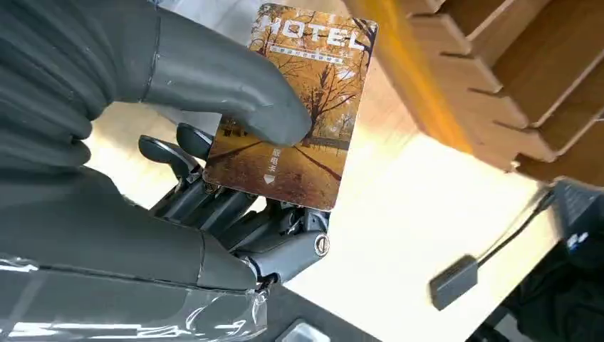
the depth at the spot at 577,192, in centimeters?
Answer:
46.6
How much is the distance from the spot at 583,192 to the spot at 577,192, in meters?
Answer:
0.018
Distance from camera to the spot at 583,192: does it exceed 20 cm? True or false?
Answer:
True
